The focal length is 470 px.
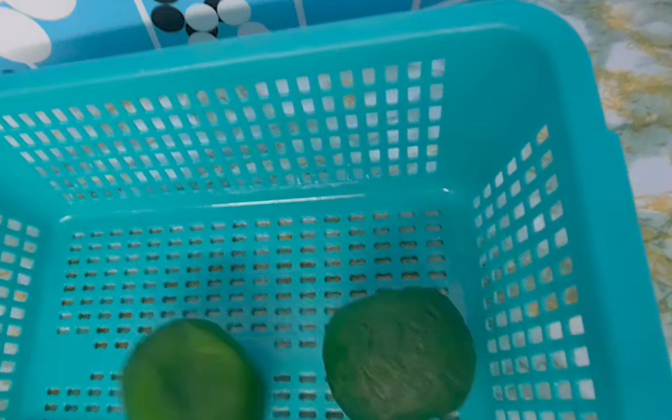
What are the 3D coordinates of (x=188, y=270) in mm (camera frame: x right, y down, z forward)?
(-99, 38, 301)

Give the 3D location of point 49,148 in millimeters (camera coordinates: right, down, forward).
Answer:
(-174, -35, 265)

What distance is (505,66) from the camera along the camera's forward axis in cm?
22.4

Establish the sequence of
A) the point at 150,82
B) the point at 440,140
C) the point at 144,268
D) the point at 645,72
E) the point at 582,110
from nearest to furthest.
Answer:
the point at 582,110 → the point at 150,82 → the point at 440,140 → the point at 144,268 → the point at 645,72

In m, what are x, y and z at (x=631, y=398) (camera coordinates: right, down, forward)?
(0.091, 0.056, 0.160)

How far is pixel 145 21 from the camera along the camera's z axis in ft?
1.154

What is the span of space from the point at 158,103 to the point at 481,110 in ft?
0.535

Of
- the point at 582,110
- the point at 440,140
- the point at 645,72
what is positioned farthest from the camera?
the point at 645,72

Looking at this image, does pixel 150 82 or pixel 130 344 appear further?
pixel 130 344

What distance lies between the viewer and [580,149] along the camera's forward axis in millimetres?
192

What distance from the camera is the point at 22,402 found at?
0.902ft

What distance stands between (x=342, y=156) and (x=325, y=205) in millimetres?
37

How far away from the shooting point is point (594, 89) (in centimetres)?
20.0

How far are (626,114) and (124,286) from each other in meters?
0.332

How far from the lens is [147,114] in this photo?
246 millimetres

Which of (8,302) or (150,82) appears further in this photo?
(8,302)

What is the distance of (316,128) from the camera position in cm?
26.1

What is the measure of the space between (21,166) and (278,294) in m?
0.181

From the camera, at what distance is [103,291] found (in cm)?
29.8

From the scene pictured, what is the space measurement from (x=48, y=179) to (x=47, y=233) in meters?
0.044

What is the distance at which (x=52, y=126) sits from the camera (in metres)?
0.251

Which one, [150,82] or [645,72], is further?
[645,72]

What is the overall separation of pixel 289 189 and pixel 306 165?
0.080 ft
